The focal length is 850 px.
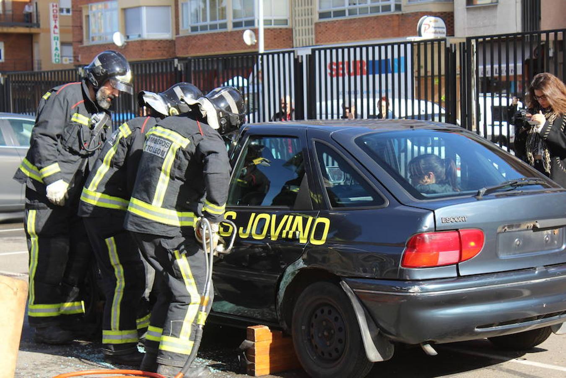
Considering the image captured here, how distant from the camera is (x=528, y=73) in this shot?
34.5 ft

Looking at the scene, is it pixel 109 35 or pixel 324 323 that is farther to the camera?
pixel 109 35

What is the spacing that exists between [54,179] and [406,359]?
288 centimetres

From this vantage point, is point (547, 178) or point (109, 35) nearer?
point (547, 178)

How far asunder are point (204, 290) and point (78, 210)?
60.9 inches

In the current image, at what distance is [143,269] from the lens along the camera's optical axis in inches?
241

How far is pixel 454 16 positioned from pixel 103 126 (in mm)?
28265

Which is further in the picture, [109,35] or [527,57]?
[109,35]

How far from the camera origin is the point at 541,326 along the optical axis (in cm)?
513

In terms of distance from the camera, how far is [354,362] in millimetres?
4977

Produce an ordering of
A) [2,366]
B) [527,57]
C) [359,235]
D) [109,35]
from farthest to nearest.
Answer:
[109,35] → [527,57] → [359,235] → [2,366]

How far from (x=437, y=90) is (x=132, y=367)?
6.78 metres

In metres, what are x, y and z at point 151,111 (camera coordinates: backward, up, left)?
(-6.05, 0.55, 0.93)

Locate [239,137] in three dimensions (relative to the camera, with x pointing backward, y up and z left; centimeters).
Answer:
(-614, 37, 31)

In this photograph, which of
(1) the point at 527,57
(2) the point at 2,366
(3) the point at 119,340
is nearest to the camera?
(2) the point at 2,366

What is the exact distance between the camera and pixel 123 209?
6023 millimetres

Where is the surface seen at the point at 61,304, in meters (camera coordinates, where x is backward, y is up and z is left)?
(-6.68, -0.90, 1.74)

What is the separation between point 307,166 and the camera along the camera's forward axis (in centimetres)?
553

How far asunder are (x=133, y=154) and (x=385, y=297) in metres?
2.10

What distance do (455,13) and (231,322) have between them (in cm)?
2894

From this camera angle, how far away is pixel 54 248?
6.56m

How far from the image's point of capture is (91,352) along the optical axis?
6.32 m

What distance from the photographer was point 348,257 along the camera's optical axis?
16.5 feet
